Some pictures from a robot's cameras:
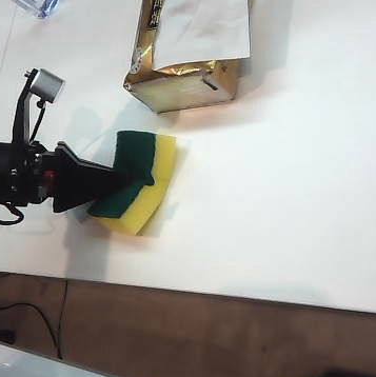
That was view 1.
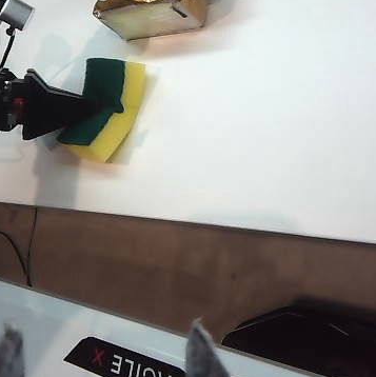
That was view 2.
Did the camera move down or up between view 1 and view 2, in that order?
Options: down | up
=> down
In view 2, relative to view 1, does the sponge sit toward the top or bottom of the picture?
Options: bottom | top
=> top
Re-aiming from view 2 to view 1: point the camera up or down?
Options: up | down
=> up
